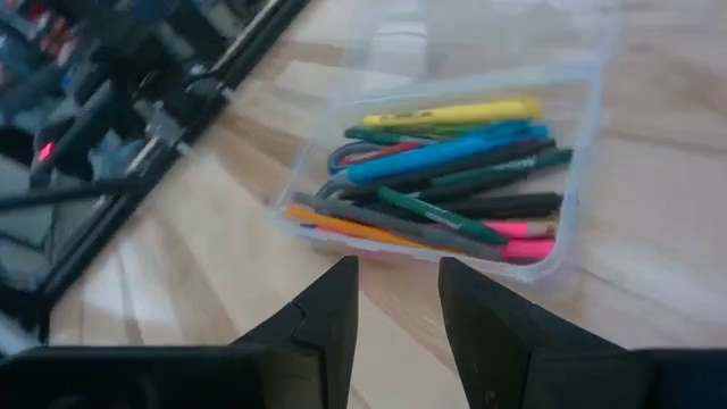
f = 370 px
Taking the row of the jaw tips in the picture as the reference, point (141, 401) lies below it.
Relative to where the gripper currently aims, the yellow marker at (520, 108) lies 8.3 centimeters right and 3.4 centimeters up.
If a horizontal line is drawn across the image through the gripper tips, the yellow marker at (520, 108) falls above it.
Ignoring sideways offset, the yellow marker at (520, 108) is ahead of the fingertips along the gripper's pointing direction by 13.4 centimeters.
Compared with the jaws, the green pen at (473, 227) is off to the right.
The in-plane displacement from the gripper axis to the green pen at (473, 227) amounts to 4.8 centimeters right and 2.5 centimeters down.
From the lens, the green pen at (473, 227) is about 20.1 centimeters away.
